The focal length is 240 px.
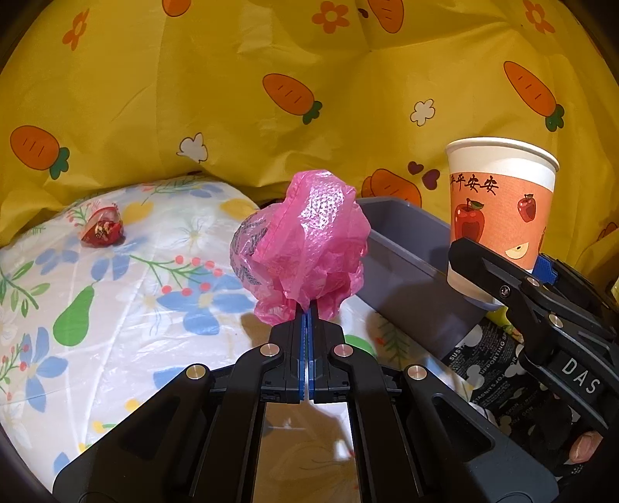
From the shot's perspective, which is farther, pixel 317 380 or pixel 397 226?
pixel 397 226

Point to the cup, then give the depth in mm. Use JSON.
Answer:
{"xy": [503, 209], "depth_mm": 80}

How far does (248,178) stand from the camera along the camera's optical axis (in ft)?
1.63

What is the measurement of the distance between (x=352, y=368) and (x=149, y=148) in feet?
1.35

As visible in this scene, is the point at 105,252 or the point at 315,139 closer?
the point at 105,252

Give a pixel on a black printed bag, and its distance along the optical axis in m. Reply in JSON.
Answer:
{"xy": [488, 360], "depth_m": 0.331}

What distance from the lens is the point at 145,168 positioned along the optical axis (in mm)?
331

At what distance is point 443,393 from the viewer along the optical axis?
0.170ft

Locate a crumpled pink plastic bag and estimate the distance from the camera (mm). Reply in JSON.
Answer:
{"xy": [306, 248], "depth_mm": 93}

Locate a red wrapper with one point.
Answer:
[103,232]

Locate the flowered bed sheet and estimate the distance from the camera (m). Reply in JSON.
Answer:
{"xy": [116, 302], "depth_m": 0.191}

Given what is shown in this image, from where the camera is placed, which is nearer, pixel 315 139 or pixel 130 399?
pixel 130 399

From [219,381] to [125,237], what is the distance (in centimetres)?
31.5

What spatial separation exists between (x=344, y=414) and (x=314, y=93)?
58.3 cm

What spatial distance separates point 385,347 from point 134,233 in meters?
0.36

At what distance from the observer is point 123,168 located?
12.04 inches

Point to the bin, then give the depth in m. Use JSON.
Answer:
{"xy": [406, 263], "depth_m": 0.220}

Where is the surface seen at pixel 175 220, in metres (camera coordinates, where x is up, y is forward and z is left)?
(0.038, 0.308, 0.192)

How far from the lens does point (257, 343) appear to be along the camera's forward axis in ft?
0.67

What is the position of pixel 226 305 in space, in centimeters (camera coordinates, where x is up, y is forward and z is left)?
(-6.2, 23.0, 8.3)

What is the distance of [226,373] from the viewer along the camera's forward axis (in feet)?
0.23

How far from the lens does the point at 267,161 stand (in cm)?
51.9

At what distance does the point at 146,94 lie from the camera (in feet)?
0.76
